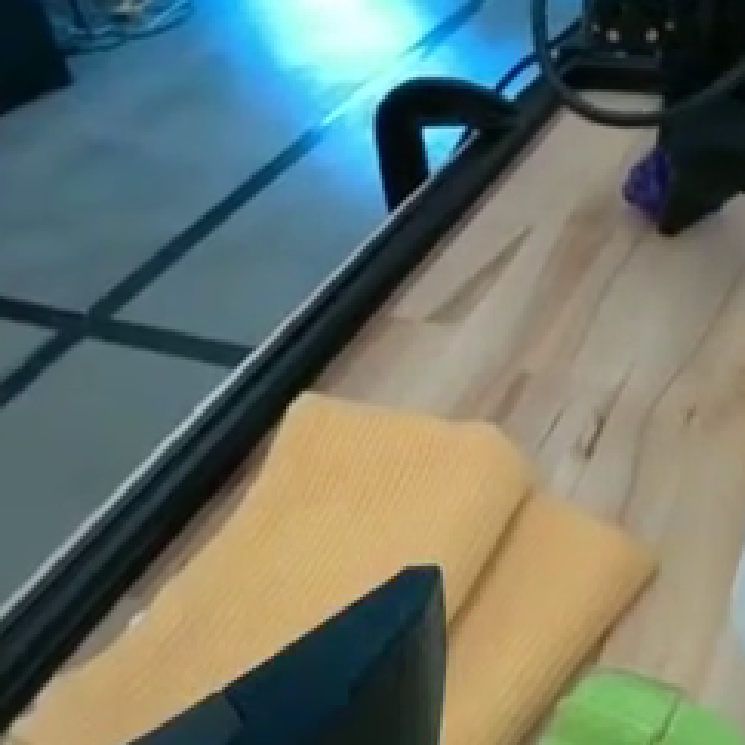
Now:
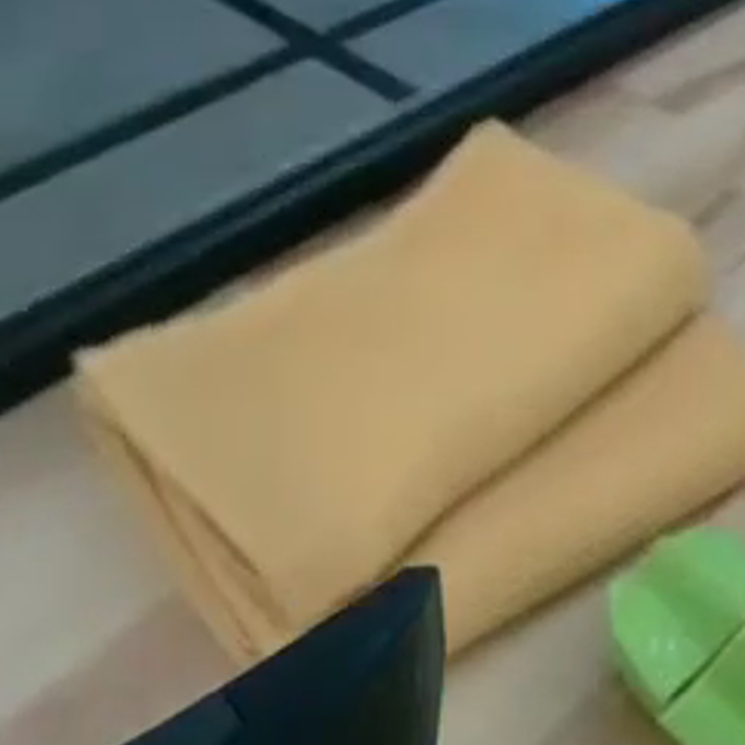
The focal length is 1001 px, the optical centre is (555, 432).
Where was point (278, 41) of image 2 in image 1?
[46, 333]
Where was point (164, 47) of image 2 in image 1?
out of view
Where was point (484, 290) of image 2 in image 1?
[345, 538]
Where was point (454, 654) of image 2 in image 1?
out of view
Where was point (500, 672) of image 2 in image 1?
out of view
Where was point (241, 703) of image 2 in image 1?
on the gripper
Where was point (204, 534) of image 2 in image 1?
out of view
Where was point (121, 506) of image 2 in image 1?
out of view
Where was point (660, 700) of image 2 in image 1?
out of view
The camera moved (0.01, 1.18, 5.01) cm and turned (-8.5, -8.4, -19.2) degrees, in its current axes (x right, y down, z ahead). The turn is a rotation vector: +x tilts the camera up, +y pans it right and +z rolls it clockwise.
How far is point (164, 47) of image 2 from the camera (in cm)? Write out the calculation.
In image 1: out of view, so can't triangulate
Depth by eye ≈ 205.1 cm
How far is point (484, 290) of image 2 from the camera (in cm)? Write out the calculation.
In image 1: (345, 538)
Lens distortion: small
Corrected for the turn = (345, 538) rotated by (8.5, 8.4, 19.2) degrees = (494, 342)
Shift in y = 342 − 290 = 52 px
Pixels from centre = 342 − 432 = -90 px
Depth = (focal length × move down − pixels from centre × move ahead) / shift = (1001 × 1.18 − (-90) × 5.01) / 52 = (1181.18 − (-450.9)) / 52 = 1632.08 / 52 = 31.4 cm
